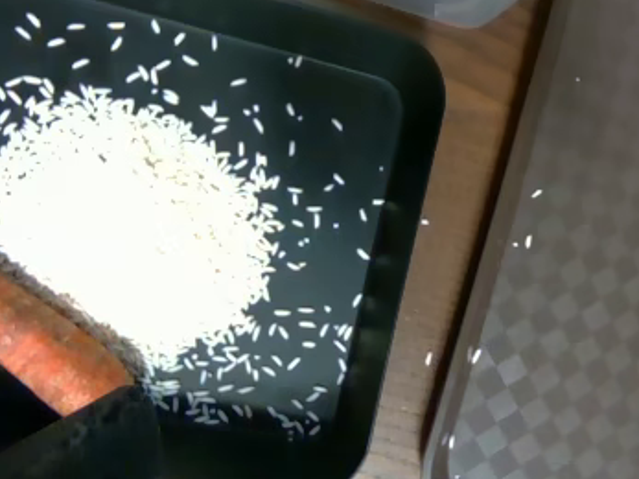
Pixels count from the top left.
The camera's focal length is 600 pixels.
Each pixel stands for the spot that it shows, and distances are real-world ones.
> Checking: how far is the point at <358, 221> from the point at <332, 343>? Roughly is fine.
6 cm
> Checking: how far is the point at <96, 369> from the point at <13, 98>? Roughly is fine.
12 cm
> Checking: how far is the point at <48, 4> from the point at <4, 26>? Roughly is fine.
2 cm
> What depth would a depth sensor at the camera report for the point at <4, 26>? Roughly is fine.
26 cm
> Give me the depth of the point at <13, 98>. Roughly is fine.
27 cm
